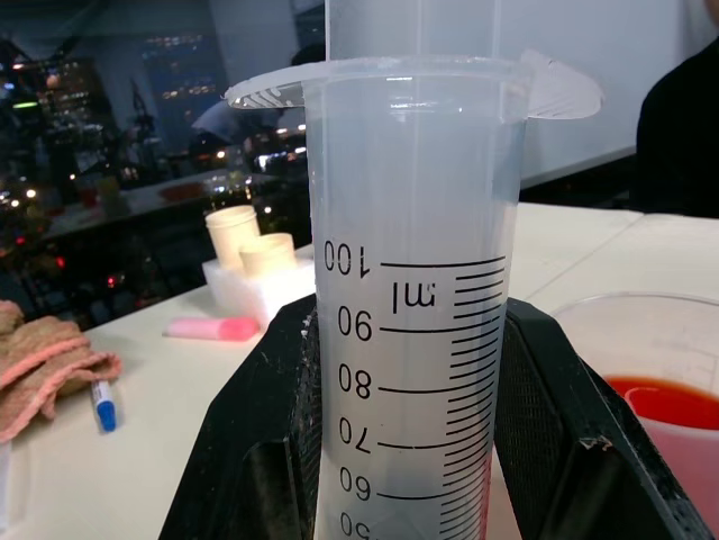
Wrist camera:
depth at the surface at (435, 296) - 6.8 cm
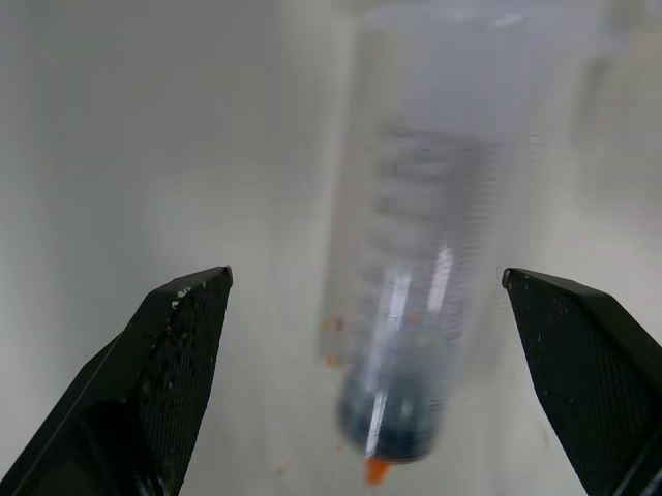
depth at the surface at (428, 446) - 14.6 cm
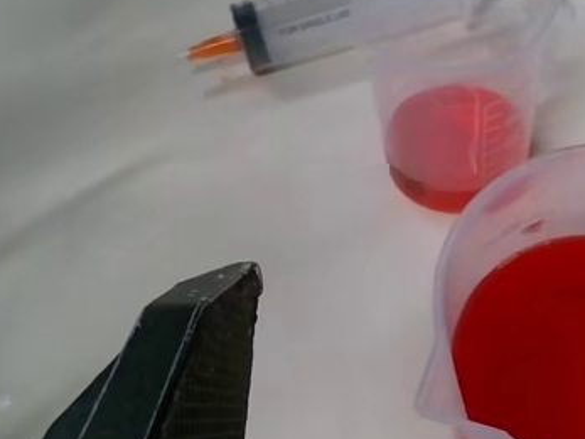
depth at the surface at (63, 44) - 42.3 cm
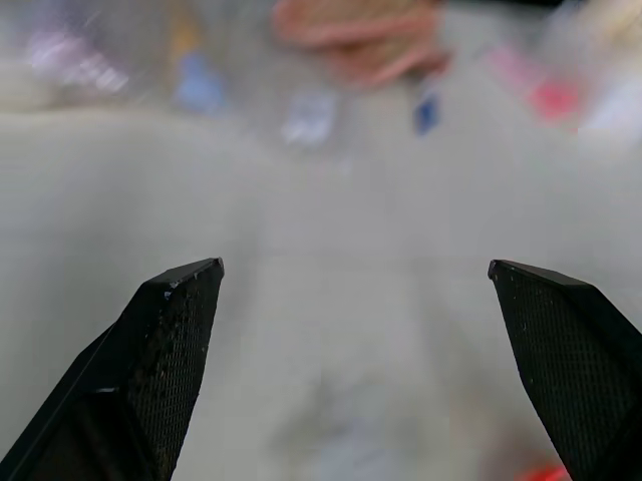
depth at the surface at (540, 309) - 8.1 cm
